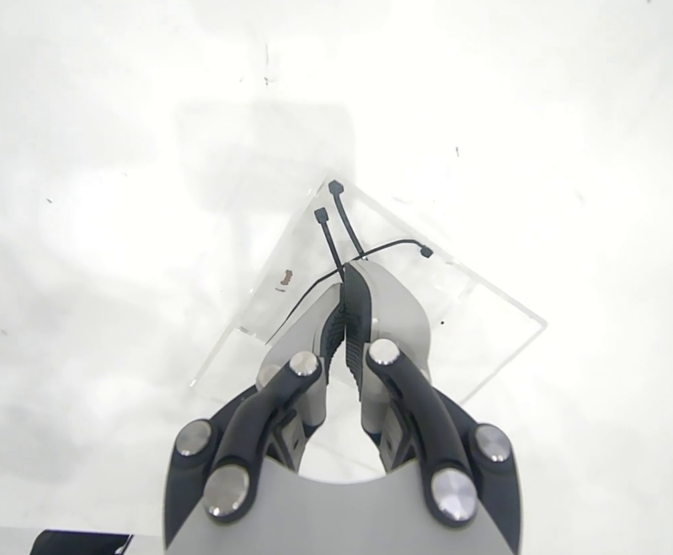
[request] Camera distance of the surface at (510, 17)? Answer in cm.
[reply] around 10.3 cm
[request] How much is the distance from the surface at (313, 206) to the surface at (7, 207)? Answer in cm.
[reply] around 12.5 cm
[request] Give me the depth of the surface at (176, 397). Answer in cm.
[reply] around 16.6 cm
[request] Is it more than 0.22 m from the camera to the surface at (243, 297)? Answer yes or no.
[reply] no
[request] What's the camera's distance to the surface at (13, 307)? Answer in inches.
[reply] around 5.6 in
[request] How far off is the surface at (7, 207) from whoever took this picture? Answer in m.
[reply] around 0.125 m
